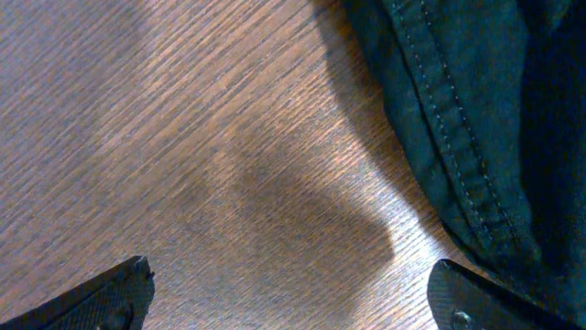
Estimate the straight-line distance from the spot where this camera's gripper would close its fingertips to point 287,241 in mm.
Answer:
25

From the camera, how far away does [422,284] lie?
0.12 meters

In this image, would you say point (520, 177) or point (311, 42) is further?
point (311, 42)

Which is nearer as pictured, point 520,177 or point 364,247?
point 520,177

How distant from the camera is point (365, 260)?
4.63 inches

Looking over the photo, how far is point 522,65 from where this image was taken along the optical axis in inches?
3.82

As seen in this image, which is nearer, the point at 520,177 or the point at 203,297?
the point at 520,177

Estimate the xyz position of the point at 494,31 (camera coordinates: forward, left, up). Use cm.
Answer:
(9.8, -6.8, 4.4)

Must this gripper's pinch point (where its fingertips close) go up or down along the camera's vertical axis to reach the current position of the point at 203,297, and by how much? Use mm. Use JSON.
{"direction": "down", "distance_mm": 20}

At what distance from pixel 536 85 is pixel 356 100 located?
57 mm

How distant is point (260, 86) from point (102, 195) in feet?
0.26

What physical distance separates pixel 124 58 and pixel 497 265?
159mm

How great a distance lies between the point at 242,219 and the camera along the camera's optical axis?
120mm

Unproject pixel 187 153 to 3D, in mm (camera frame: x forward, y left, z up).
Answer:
(120, 42, 4)

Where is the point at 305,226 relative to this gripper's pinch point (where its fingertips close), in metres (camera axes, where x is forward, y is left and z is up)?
(0.024, -0.006, 0.010)

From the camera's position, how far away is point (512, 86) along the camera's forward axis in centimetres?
9.7

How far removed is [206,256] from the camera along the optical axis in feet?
0.40

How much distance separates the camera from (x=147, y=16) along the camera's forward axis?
11.8cm

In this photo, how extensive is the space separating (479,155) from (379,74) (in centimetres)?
4.2

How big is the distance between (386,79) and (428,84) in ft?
0.04

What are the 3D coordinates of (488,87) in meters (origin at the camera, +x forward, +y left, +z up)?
(0.096, -0.065, 0.025)

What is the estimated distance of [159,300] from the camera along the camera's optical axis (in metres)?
0.12

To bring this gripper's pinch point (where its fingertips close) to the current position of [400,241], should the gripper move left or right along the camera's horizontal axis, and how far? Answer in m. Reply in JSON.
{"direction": "right", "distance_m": 0.044}

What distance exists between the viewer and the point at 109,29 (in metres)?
0.12

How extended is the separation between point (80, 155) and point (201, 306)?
0.265 ft
